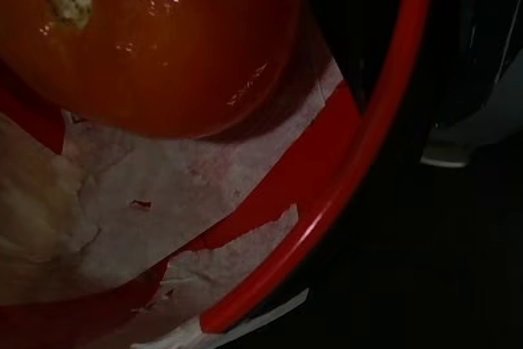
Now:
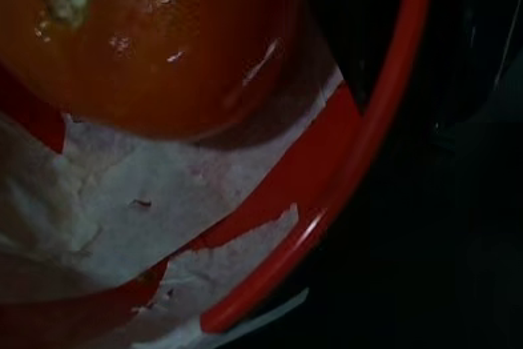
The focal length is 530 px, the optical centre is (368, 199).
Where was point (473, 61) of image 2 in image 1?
on the gripper
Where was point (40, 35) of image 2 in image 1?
moved
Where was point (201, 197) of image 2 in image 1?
moved
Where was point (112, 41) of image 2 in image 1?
moved
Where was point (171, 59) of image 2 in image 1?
moved
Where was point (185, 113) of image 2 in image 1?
on the gripper
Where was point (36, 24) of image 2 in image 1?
moved
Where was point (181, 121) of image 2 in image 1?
on the gripper
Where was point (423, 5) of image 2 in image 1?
on the gripper
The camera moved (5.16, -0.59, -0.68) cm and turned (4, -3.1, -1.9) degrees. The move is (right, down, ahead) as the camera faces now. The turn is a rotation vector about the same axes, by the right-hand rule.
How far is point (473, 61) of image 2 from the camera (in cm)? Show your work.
In image 1: it moves with the camera, so can't triangulate
Depth ≈ 6.8 cm
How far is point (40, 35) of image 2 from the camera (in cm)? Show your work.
In image 1: it moved, so can't triangulate
Depth ≈ 9.9 cm
